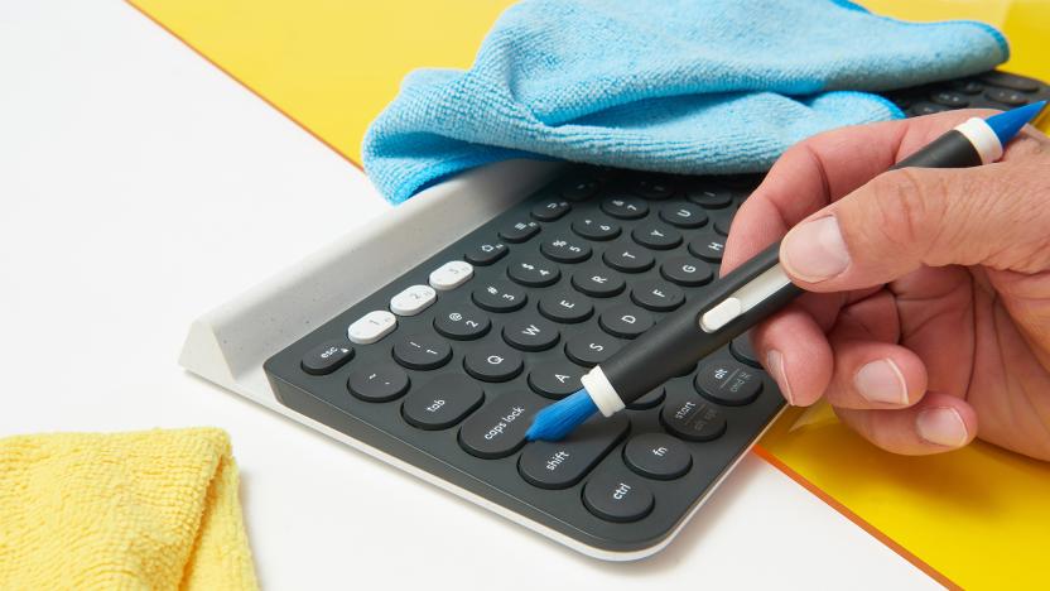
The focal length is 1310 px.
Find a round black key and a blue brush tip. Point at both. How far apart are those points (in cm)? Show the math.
Round black key: at (442, 402), depth ≈ 28.8 cm
Blue brush tip: at (562, 417), depth ≈ 27.5 cm
Offset in the image plane ≈ 2.6 cm
Depth offset = 28.8 - 27.5 = 1.3 cm
Total distance = sqrt(offset in the image plane^2 + depth offset^2) = sqrt(2.6^2 + 1.3^2) = 2.9 cm
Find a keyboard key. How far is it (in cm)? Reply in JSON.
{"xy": [571, 453], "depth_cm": 27.5}
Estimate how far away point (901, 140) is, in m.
0.328
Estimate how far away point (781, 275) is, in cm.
27.7
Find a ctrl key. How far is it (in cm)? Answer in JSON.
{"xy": [617, 496], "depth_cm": 26.5}
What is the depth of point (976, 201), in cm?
25.9
